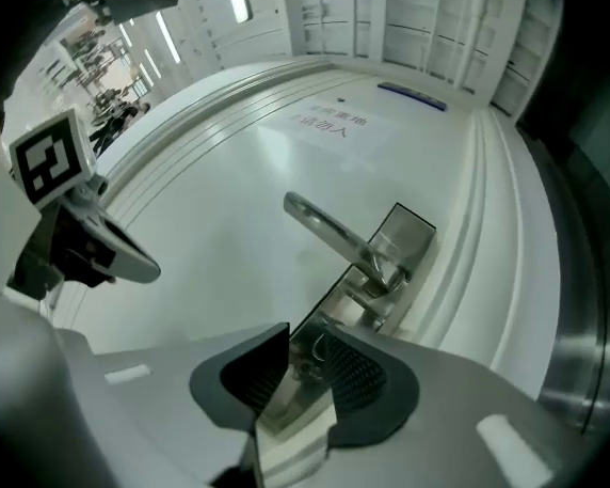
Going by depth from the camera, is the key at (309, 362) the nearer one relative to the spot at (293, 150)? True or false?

true

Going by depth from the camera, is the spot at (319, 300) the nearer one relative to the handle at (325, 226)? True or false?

false

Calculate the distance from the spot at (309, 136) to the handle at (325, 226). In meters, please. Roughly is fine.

roughly 0.28 m

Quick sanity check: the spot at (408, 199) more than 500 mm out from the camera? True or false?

false

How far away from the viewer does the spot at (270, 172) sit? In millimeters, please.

roughly 272 mm

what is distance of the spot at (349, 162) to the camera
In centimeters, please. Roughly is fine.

roughly 26 cm

